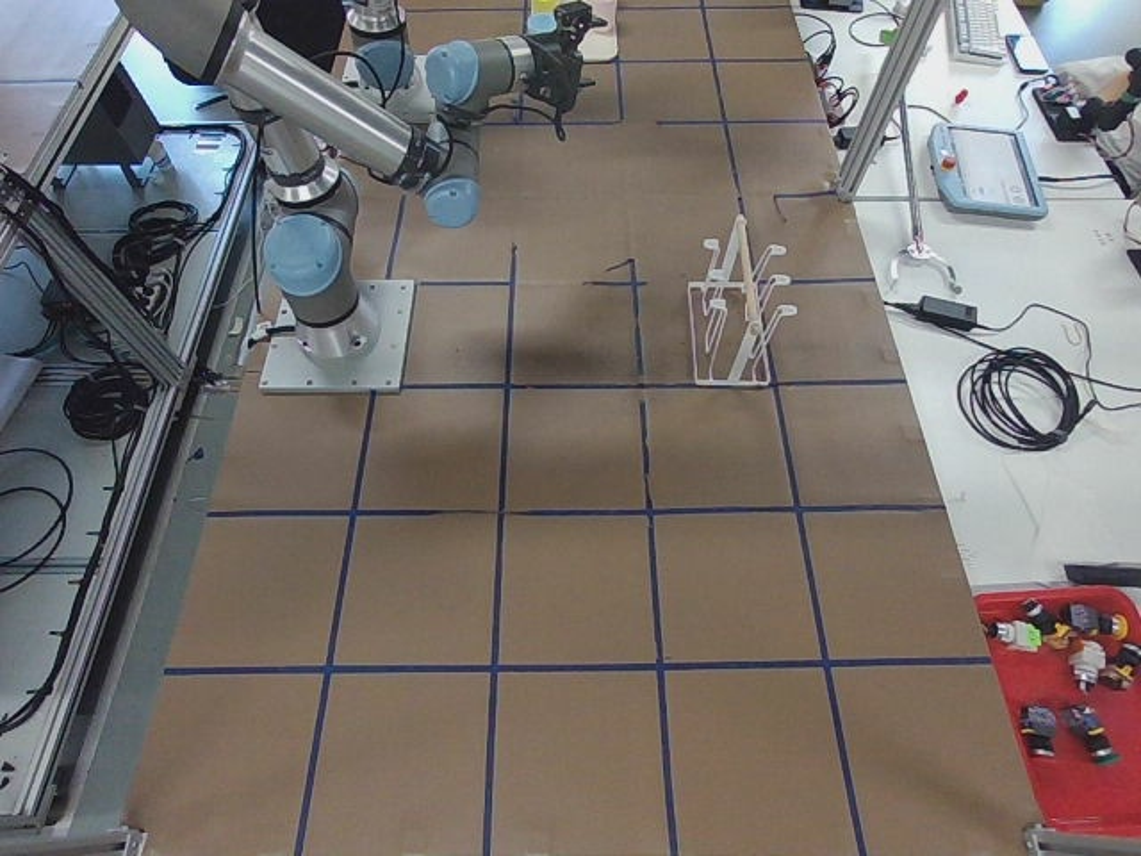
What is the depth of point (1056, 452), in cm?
117.3
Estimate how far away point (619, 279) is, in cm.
130.1
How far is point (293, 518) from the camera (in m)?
1.057
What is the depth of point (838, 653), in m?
0.944
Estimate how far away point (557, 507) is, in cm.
106.1
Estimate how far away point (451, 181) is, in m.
0.910
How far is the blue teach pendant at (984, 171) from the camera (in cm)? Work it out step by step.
Physical span ~ 22.9 cm
Endpoints: (933, 171), (1036, 171)
Apparent span = 1036 - 933 = 103 px
Focal length ~ 660 px
Distance from the camera = focal length * physical span / apparent span = 660 * 22.9 / 103 = 146.7 cm
